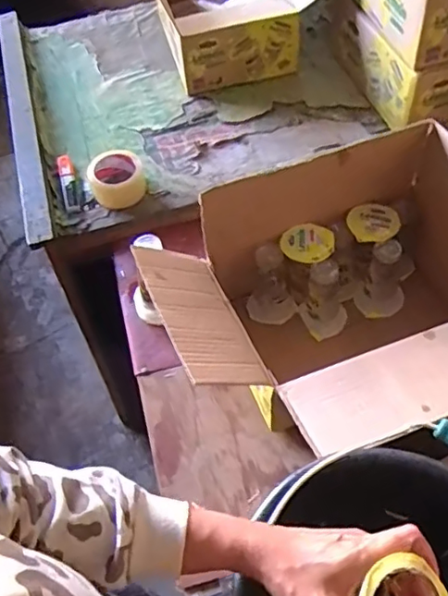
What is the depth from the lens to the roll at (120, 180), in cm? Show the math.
Edges: (87, 180), (146, 180)
Real size across the view ≈ 10.6 cm
Size in pixels = 146 − 87 = 59 px
Focal length ≈ 570 px
Distance = focal length × real size / size in pixels = 570 × 10.6 / 59 = 102.4 cm
